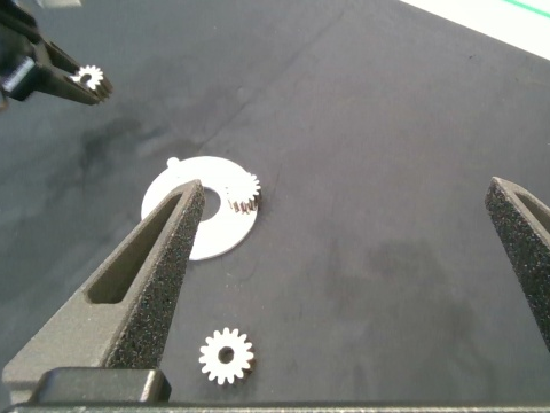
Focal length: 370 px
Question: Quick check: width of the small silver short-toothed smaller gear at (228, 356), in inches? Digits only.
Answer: 2.0

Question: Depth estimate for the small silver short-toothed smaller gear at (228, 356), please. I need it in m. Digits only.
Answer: 0.368

